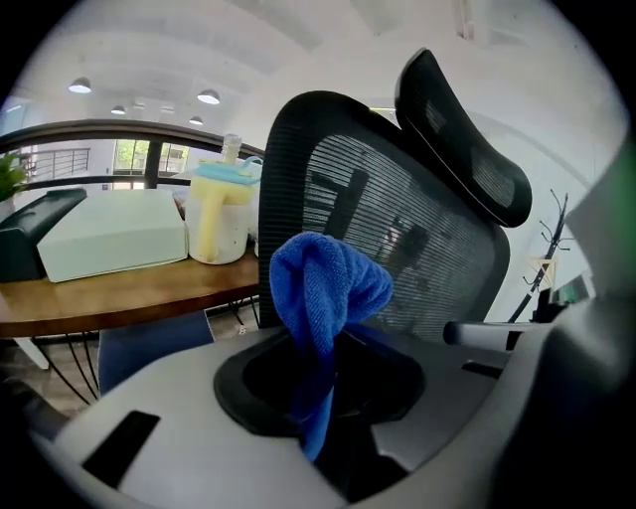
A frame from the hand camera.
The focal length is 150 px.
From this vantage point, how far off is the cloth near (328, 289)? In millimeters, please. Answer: About 80 mm.
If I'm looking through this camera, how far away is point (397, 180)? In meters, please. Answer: It's about 0.136 m away.
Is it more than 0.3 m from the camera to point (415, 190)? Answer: No
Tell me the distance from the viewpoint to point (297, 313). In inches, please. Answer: It's about 3.1 in away.
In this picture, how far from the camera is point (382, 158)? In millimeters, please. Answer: 128 mm.
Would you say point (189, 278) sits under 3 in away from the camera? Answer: No
